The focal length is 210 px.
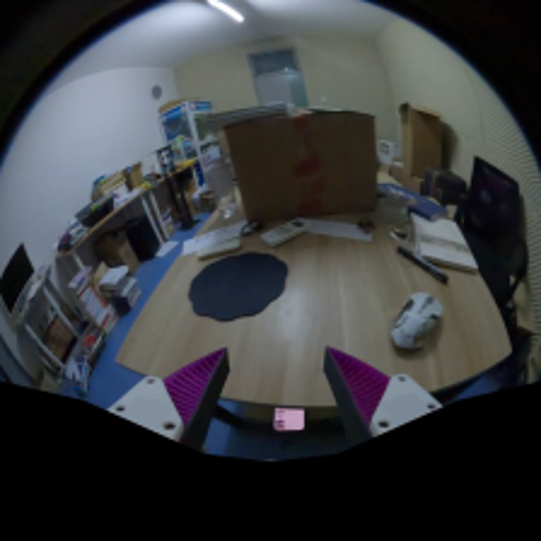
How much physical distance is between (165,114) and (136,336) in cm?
377.3

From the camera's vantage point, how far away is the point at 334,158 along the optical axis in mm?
497

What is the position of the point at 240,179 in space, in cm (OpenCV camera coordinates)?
(-8.6, -25.2, 55.1)

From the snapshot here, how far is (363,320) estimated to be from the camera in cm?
31.3

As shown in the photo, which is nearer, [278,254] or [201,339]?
[201,339]

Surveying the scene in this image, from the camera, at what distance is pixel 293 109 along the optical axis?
461mm

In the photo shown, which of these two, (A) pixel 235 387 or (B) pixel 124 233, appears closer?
(A) pixel 235 387

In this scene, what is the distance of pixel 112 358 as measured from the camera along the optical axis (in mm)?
1090

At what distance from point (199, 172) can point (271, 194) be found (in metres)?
3.050

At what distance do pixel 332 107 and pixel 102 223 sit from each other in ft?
12.212

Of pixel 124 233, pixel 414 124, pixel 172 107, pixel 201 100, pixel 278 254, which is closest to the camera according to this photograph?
pixel 278 254

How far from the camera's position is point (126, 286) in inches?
56.65

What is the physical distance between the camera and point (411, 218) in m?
0.513

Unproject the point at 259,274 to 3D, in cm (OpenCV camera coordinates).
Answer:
(-2.4, 0.9, 44.8)

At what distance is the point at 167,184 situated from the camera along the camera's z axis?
2.367 metres

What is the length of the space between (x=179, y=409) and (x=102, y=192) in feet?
8.034

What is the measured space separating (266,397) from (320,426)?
70.0 centimetres

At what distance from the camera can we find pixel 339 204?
1.925 ft

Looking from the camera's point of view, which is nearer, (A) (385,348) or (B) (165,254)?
(A) (385,348)

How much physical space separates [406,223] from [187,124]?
3492 mm

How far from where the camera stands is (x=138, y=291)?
5.185ft

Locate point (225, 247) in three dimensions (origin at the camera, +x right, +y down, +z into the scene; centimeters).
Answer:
(-11.7, -5.8, 53.9)

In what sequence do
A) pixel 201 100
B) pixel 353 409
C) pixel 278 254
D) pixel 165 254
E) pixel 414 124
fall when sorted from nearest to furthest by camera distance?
1. pixel 353 409
2. pixel 278 254
3. pixel 414 124
4. pixel 165 254
5. pixel 201 100
